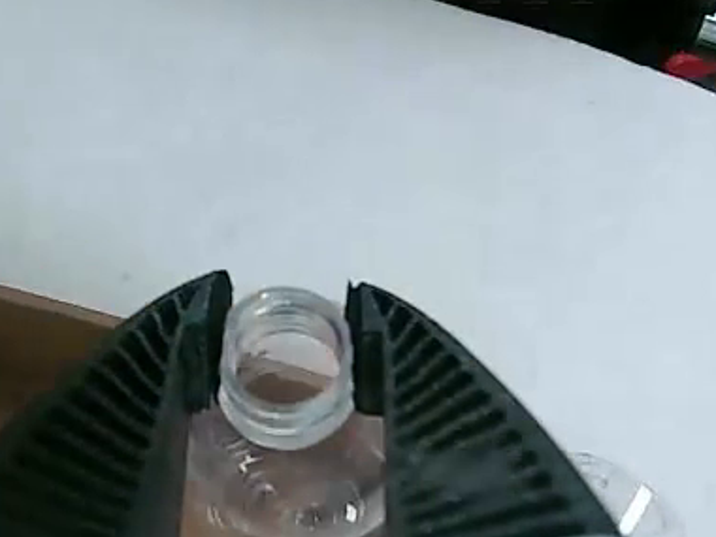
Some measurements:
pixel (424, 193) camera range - 350 mm
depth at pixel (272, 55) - 378 mm
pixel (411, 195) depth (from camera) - 348 mm
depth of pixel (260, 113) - 358 mm
